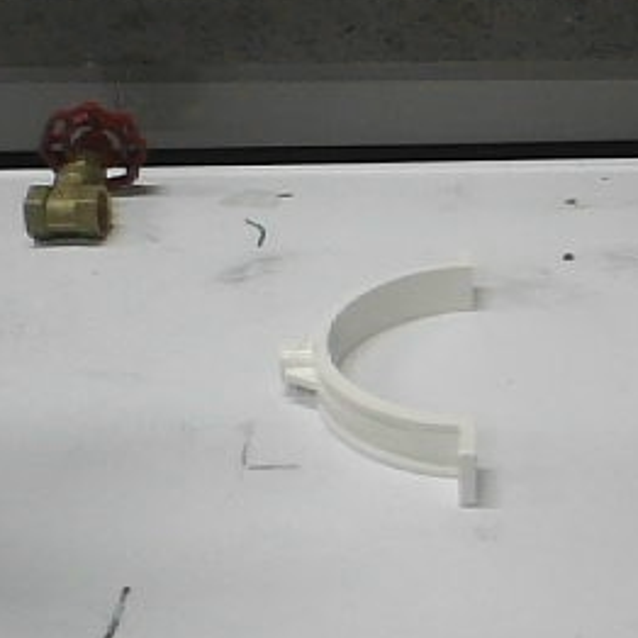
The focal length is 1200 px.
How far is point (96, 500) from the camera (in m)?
0.39
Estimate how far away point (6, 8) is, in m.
0.62
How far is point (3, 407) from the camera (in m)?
0.44
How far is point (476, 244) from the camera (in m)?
0.57
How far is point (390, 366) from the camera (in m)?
0.47
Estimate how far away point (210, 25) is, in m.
0.62
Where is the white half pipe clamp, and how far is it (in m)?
(395, 437), 0.399 m
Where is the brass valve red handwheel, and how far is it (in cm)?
(84, 142), 60.2 cm
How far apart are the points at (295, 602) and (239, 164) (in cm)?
35.6
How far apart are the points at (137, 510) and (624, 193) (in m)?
0.32
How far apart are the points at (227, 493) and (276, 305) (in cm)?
13.4
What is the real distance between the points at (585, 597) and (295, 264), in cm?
25.3
